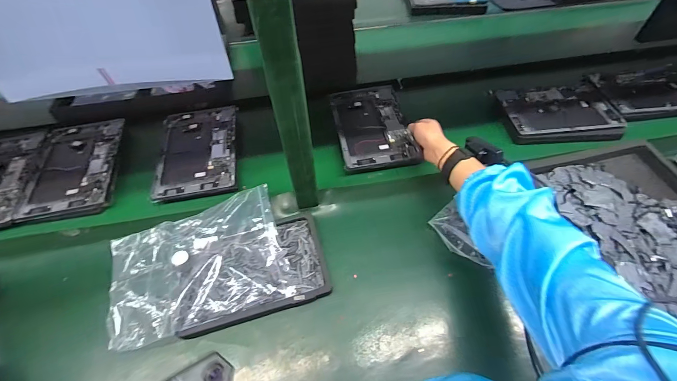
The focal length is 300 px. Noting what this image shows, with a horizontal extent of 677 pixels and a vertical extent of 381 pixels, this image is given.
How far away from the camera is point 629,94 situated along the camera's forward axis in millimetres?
803

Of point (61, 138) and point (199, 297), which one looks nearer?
point (199, 297)

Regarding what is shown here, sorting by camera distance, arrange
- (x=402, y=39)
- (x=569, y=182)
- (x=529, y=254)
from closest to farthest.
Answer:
(x=529, y=254) → (x=569, y=182) → (x=402, y=39)

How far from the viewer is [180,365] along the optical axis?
18.05 inches

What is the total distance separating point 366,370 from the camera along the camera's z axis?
0.444 meters

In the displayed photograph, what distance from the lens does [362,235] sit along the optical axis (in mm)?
686

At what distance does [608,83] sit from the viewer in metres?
0.818

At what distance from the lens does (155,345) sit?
0.455 m

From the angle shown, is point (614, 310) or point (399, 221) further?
point (399, 221)

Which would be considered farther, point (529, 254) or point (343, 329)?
point (343, 329)

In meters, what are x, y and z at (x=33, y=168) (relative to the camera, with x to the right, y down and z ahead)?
(-0.663, -0.049, 0.663)

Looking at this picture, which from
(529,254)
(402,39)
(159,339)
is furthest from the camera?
(402,39)

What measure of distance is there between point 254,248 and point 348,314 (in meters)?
0.257

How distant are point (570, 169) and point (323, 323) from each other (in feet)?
1.942

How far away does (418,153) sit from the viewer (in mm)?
656

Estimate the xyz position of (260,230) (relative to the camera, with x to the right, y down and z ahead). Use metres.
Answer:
(-0.141, 0.074, 0.555)

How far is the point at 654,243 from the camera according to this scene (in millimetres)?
525

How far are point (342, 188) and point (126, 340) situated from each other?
45.7 centimetres

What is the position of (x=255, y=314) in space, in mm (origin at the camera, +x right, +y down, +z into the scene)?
(-132, 196, 483)

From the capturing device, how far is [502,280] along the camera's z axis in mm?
405

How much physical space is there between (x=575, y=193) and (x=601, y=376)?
43.7 centimetres

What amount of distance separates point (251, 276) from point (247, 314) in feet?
0.193

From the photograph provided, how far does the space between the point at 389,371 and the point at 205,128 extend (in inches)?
24.88
